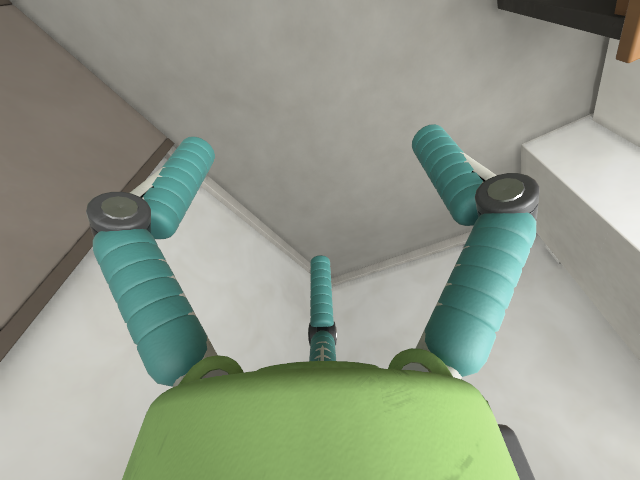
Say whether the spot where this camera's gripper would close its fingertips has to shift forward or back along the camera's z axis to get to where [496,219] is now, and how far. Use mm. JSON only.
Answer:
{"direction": "back", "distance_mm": 66}

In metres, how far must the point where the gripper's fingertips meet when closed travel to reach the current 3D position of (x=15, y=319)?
1.238

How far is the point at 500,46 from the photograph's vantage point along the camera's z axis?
123.5 cm

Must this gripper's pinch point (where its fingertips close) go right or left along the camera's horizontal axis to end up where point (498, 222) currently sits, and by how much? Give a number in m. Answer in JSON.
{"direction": "right", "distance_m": 0.048}

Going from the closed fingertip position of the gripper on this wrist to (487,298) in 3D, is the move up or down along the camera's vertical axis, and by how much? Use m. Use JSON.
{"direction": "down", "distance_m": 0.037}

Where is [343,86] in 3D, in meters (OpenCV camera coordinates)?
(0.135, -0.882, 1.372)

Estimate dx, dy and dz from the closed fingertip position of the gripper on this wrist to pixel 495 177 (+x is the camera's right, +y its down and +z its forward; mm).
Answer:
(52, 6, -60)

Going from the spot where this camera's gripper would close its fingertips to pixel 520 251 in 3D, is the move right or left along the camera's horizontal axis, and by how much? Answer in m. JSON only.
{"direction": "right", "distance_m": 0.051}

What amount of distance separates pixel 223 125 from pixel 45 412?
1.546 meters

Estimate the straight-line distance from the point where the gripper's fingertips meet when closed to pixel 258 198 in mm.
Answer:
1961

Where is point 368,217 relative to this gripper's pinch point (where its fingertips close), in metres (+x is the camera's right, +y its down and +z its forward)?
(0.441, -0.180, 2.034)

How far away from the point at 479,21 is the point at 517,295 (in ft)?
5.973

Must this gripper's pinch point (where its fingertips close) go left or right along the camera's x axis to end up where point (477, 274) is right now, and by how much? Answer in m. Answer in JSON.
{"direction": "right", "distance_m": 0.040}

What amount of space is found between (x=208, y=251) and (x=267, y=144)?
0.838 meters

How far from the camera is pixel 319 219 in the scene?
7.151 ft

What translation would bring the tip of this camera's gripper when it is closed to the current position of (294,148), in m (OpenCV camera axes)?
(-0.175, -0.612, 1.530)

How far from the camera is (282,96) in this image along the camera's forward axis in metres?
1.411

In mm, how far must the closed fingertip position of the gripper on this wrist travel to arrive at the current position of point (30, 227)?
1329

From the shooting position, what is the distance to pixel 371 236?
2359 mm

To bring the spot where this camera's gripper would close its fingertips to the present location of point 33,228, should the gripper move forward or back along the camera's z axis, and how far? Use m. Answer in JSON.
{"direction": "forward", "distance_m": 0.774}
